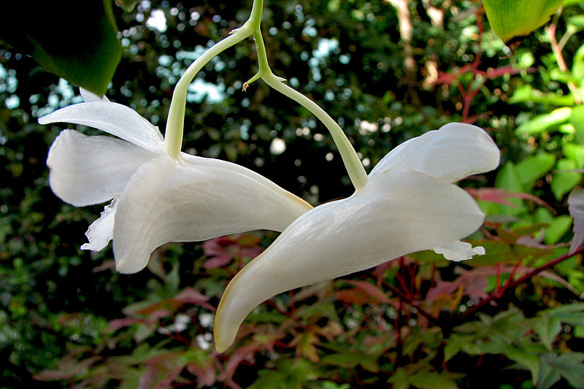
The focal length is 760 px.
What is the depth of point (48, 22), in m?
0.16
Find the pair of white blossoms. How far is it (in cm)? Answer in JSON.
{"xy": [258, 203], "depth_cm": 16.6}
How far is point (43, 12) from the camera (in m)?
0.16
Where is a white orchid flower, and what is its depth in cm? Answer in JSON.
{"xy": [371, 222], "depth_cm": 15.5}
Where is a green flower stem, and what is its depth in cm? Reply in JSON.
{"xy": [315, 111], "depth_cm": 16.3}
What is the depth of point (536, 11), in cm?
16.9
